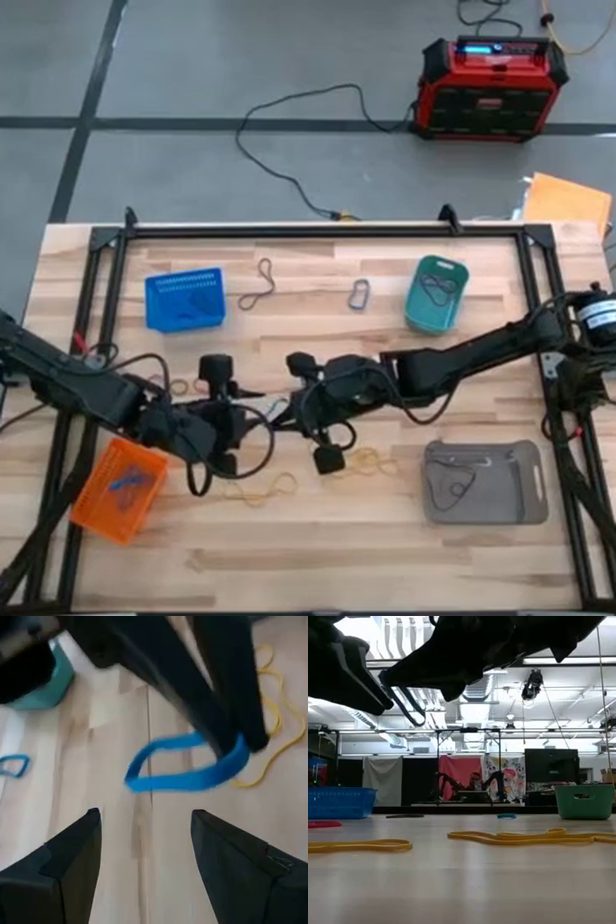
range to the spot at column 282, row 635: 31.0 cm
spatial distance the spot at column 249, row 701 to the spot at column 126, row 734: 25.7 cm
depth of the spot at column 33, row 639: 10.9 cm
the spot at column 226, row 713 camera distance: 8.5 cm
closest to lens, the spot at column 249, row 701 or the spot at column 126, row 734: the spot at column 249, row 701
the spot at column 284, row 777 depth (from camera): 23.9 cm
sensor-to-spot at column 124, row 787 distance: 29.6 cm
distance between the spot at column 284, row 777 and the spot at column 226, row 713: 17.7 cm
